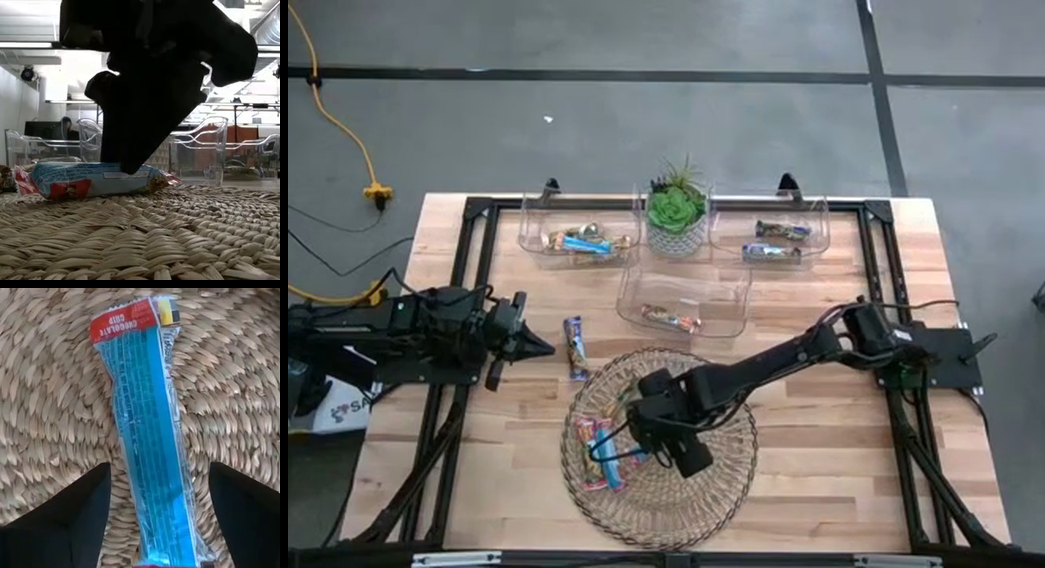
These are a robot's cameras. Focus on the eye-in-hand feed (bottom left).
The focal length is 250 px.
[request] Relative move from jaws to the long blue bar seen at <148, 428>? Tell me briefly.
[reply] Should be 0.6 cm left, 1.9 cm up and 0.3 cm forward.
